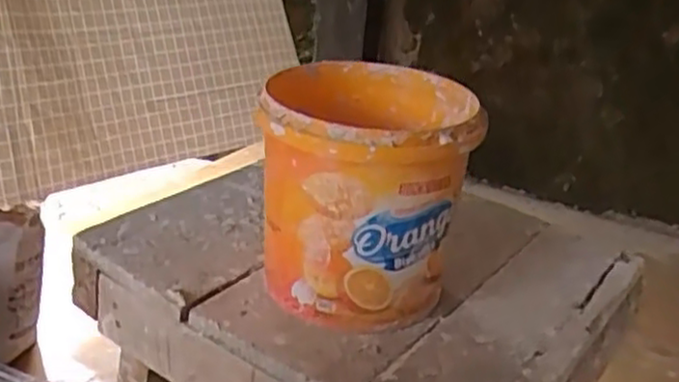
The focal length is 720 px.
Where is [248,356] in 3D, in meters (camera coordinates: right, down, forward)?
(-0.065, 0.118, 0.515)

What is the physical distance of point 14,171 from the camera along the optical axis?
1820 millimetres

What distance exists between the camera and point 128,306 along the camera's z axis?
1.905 feet

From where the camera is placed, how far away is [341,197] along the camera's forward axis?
48.3cm

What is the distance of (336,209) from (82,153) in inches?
65.38

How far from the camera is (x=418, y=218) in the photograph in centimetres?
50.1

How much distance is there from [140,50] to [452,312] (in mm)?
1730

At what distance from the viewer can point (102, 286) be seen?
0.595m

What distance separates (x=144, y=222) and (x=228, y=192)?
98 mm

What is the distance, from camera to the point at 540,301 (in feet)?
1.939

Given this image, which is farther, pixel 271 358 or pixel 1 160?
pixel 1 160

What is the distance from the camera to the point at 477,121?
50.1 centimetres

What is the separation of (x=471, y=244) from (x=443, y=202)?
0.507ft

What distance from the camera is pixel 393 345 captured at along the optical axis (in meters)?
0.526

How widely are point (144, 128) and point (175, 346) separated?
66.07 inches

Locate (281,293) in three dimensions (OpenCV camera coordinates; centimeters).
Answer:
(-4.4, 7.8, 54.8)

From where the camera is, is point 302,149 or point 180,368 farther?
point 180,368

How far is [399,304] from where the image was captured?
1.733ft

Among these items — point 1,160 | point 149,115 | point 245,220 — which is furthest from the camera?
point 149,115

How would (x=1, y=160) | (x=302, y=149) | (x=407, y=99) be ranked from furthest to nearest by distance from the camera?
(x=1, y=160) > (x=407, y=99) > (x=302, y=149)

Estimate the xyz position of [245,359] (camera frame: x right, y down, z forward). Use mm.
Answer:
(-67, 120, 517)

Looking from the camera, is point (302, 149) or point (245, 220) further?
point (245, 220)

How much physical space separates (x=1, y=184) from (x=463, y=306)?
1553mm
